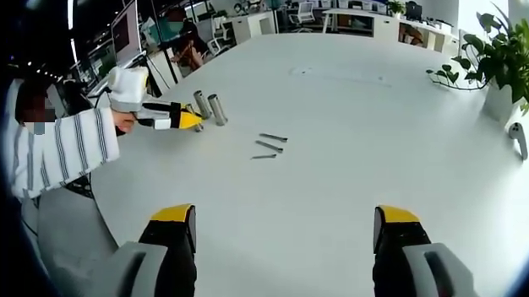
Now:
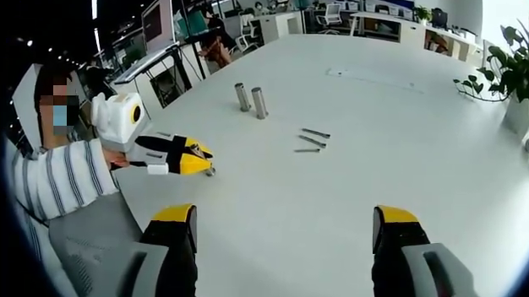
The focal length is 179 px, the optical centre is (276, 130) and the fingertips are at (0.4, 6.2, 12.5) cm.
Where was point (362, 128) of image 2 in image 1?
[323, 128]
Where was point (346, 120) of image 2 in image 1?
[308, 120]
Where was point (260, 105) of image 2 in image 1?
[218, 111]
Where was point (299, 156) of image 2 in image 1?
[255, 163]
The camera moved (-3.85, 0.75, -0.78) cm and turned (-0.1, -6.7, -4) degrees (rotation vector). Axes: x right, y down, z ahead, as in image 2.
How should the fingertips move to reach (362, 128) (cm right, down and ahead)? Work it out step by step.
In image 1: (323, 128)
Lens distortion: too large to triangulate
Depth by eye ≈ 29.9 cm
Right of the camera ≈ 15.6 cm
Down from the camera ≈ -0.3 cm
Offset = (right, down, depth) − fingertips = (15.6, -0.3, 29.9) − (0.4, 6.2, 12.5) = (15.2, -6.5, 17.4) cm
Between the fingers? no
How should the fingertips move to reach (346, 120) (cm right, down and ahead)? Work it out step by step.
In image 1: (308, 120)
Lens distortion: too large to triangulate
Depth by eye ≈ 32.4 cm
Right of the camera ≈ 13.3 cm
Down from the camera ≈ -1.9 cm
Offset = (right, down, depth) − fingertips = (13.3, -1.9, 32.4) − (0.4, 6.2, 12.5) = (12.9, -8.1, 19.9) cm
Between the fingers? no
